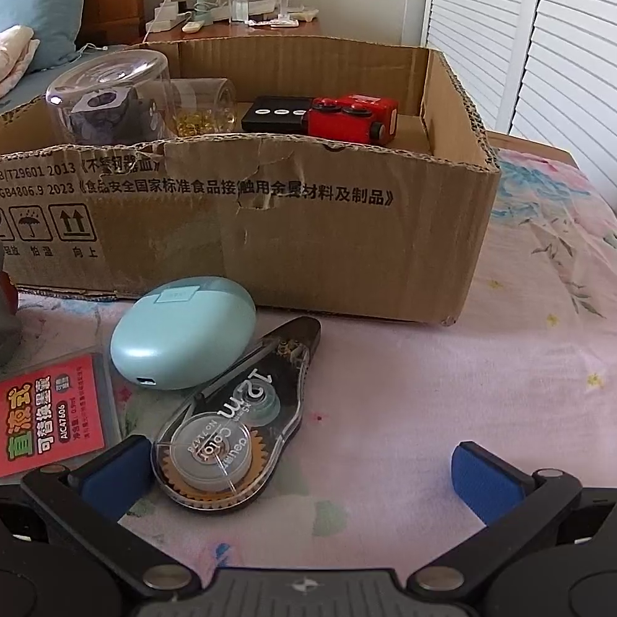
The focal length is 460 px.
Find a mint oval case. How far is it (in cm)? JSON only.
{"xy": [183, 333], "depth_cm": 14.7}
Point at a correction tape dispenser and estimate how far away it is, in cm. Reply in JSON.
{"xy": [233, 438], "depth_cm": 14.3}
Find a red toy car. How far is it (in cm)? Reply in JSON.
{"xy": [351, 116], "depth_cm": 26.2}
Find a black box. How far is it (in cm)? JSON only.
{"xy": [274, 113], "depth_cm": 30.5}
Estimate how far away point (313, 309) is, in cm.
19.0
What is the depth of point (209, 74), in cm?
33.9
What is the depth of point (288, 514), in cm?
13.9
